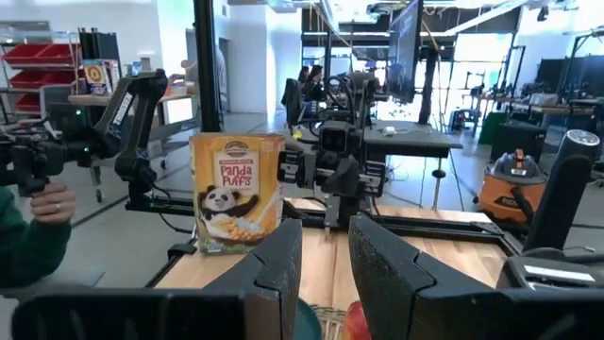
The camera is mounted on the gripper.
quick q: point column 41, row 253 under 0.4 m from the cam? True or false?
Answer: false
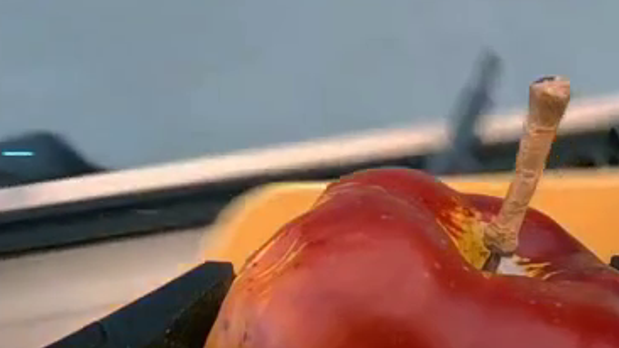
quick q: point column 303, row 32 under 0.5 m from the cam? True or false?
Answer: false
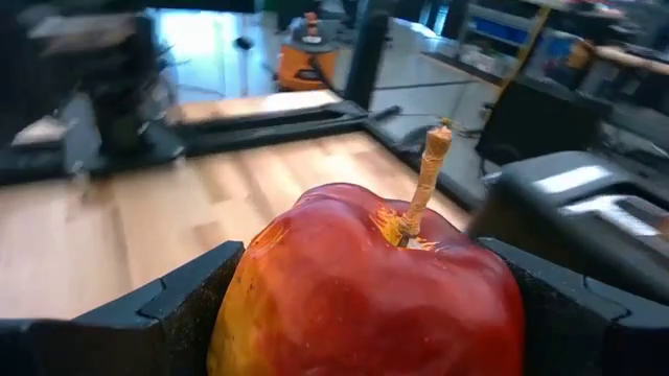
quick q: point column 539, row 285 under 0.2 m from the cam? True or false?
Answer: true
